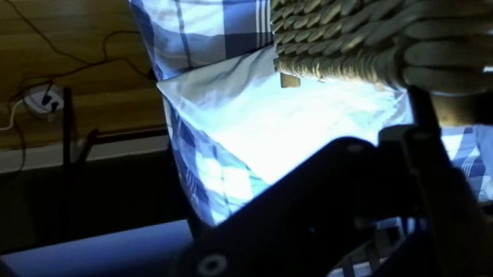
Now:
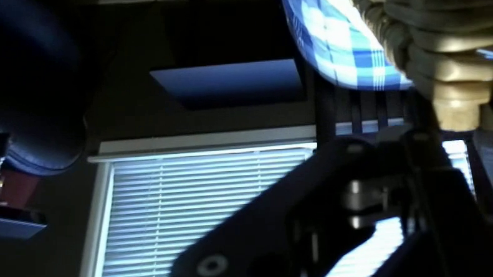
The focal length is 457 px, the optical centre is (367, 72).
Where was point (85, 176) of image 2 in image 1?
out of view
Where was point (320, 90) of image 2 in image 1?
hidden
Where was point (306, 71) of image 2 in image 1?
[201, 233]
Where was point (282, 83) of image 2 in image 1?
[168, 249]
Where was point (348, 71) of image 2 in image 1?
hidden
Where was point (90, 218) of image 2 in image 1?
out of view
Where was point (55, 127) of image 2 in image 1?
out of view
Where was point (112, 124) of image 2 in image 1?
out of view
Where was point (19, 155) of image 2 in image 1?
out of view
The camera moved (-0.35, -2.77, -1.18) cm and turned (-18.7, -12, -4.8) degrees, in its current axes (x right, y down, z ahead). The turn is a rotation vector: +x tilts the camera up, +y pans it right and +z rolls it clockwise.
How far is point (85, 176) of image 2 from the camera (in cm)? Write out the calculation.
Match in image 1: out of view, so can't triangulate
Estimated depth ≈ 170.4 cm
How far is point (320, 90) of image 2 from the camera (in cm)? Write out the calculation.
Match in image 1: hidden, so can't triangulate
Estimated depth ≈ 187.7 cm
